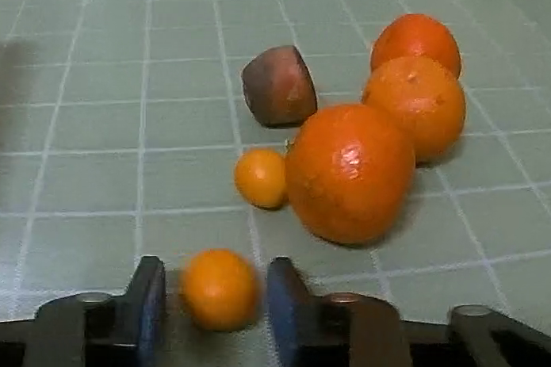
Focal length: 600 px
If the wrist camera were aimed at the brown fruit @ (280, 95), which way should it pan to aim at the small orange fruit @ (416, 92), right or left?
Options: left | right
right
Would denying that the brown fruit @ (280, 95) is to the right of the small orange fruit @ (416, 92) be a mistake?
Options: yes | no
no
